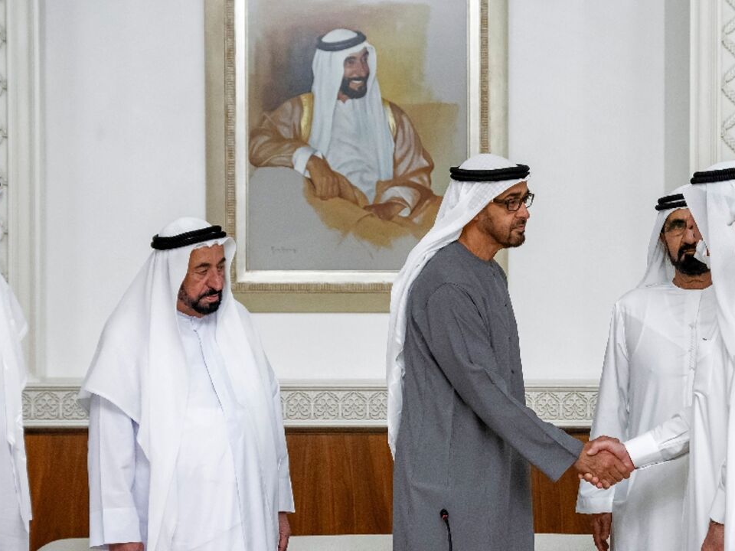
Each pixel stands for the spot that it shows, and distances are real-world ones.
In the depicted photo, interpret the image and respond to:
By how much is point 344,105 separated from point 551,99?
1110mm

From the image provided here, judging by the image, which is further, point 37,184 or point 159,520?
point 37,184

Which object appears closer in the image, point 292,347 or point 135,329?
point 135,329

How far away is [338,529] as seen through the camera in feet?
17.7

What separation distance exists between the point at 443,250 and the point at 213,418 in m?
1.05

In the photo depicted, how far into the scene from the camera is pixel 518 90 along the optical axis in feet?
18.0

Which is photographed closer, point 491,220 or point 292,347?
point 491,220

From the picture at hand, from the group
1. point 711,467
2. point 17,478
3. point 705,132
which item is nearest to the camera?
point 711,467

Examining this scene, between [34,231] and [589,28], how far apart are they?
3.11 metres

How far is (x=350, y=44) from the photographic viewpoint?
5.49m

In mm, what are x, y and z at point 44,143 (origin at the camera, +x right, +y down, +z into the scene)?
(-1688, -689, 5375)

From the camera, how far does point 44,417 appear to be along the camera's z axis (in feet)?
17.4

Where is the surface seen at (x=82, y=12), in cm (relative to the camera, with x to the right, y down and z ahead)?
(-152, -140, 549)

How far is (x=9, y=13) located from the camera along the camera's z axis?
518 cm

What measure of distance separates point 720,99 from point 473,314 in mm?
2461

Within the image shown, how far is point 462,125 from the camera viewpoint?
5498 mm

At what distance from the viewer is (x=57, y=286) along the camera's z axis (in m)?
5.49

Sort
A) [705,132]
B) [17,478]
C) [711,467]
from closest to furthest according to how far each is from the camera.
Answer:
[711,467] → [17,478] → [705,132]

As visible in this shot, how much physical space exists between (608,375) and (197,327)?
1556 mm

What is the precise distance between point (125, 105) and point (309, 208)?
112cm

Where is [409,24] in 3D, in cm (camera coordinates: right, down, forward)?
(22, -135, 550)

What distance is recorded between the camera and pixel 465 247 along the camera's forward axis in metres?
3.38

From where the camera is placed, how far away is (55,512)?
5.32 metres
